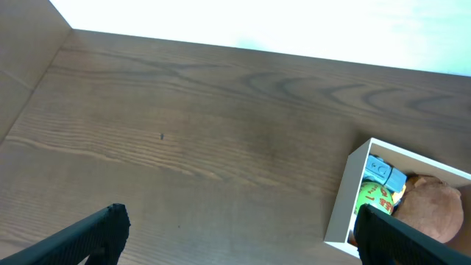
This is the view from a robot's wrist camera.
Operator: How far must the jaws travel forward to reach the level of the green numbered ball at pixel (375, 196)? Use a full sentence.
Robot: In the pointing direction, the distance still to close between the jaws and the green numbered ball at pixel (375, 196) is 0.23 m.
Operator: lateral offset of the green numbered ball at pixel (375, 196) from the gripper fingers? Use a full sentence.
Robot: Lining my fingers up with the green numbered ball at pixel (375, 196) takes a sideways move of 0.23 m right.
